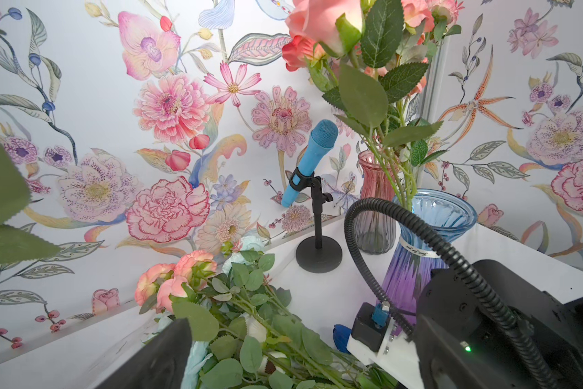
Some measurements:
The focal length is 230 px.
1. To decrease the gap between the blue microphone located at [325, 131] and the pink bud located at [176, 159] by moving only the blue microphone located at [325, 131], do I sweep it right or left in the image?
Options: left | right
left
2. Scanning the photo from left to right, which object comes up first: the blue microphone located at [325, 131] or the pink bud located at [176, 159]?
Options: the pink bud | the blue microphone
the pink bud
